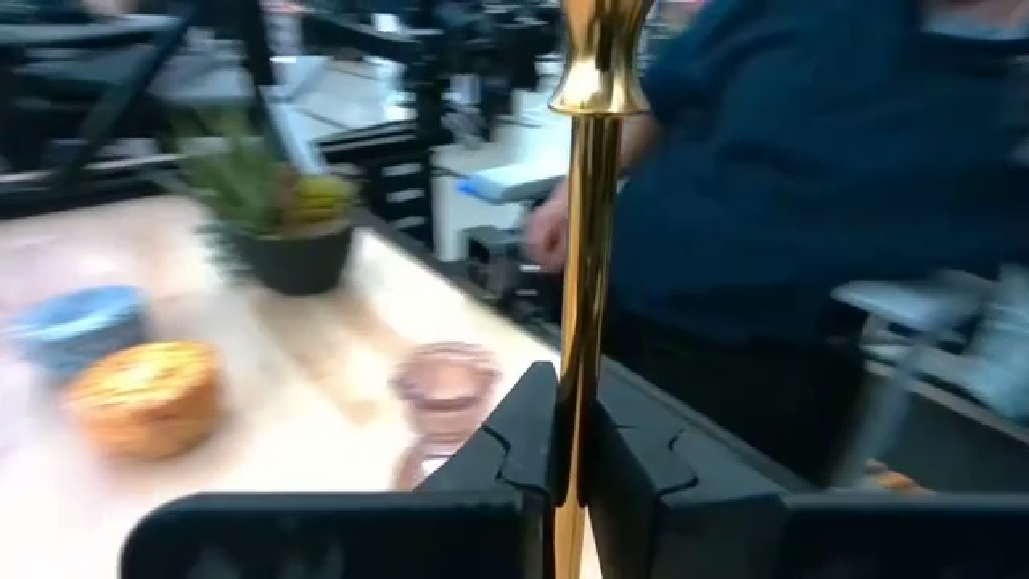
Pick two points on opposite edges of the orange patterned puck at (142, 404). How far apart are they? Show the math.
Physical size ≈ 5.9 cm
Opposite edges: (142, 346), (142, 457)
Size in pixels = 457 - 346 = 111 px
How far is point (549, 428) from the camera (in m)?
0.07
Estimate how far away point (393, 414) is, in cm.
30.9
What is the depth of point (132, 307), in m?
0.32
